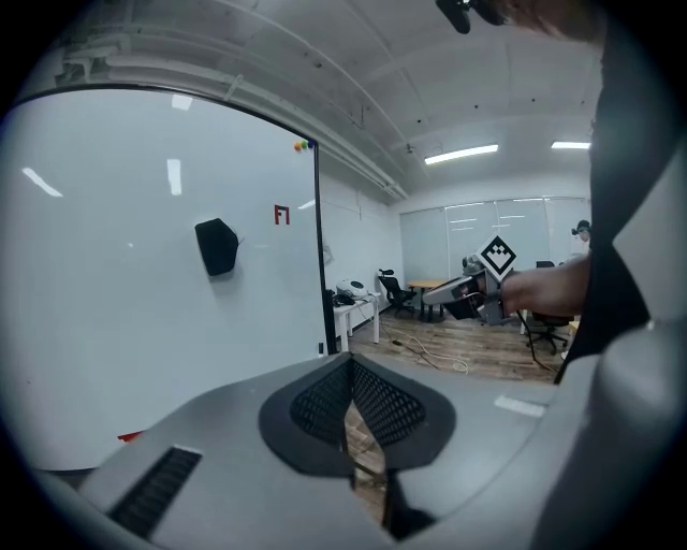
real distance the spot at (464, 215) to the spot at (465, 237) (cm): 49.4
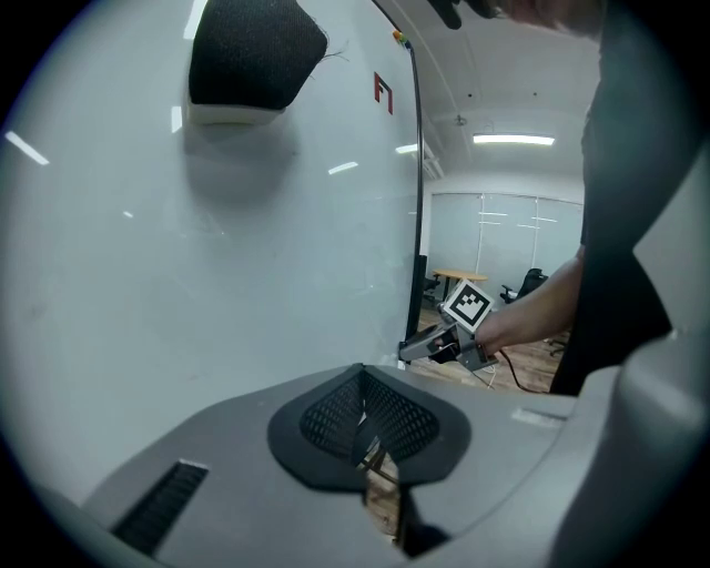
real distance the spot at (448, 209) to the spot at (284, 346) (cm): 393.0
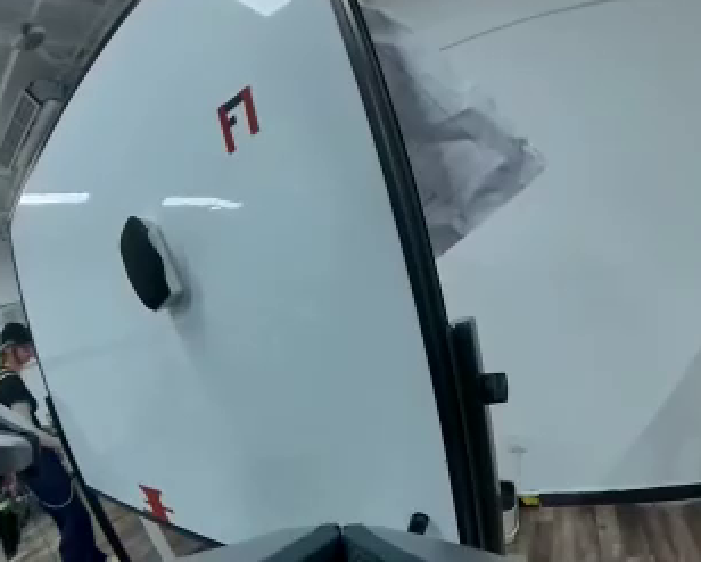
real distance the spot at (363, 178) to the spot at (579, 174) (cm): 135.1
